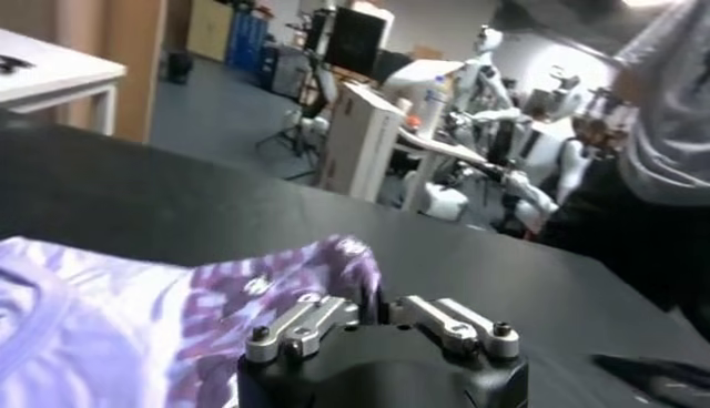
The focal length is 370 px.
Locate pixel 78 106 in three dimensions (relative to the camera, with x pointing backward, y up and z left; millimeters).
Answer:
(-1759, 479, 1353)

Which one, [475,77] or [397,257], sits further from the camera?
[475,77]

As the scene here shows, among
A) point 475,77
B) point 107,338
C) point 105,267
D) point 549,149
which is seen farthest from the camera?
point 475,77

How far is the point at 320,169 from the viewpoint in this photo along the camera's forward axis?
2.01 m

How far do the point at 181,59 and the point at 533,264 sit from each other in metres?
4.93

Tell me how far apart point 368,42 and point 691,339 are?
1921 mm

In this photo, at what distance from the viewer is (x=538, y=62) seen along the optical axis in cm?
644.9

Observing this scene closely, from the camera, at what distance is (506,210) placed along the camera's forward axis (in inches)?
87.38

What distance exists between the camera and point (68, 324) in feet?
0.80

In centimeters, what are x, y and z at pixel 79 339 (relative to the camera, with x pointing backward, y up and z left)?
(-23.6, -8.8, 18.1)

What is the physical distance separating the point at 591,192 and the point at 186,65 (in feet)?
15.69

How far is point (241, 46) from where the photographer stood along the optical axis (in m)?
6.79

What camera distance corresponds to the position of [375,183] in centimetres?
139.1

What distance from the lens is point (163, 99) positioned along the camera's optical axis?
12.222ft

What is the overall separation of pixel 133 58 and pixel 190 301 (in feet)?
6.52

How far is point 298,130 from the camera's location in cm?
338.9

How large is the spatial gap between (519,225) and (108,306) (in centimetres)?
218.2

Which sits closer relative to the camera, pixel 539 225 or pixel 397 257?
pixel 397 257

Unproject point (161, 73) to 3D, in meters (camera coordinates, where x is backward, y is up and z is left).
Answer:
(-4.525, 1.646, 2.430)

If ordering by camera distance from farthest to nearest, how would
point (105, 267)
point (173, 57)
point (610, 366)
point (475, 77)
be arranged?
point (173, 57)
point (475, 77)
point (610, 366)
point (105, 267)

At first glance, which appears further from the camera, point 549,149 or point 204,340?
point 549,149

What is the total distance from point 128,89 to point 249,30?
5.53m

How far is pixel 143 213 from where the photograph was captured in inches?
15.83
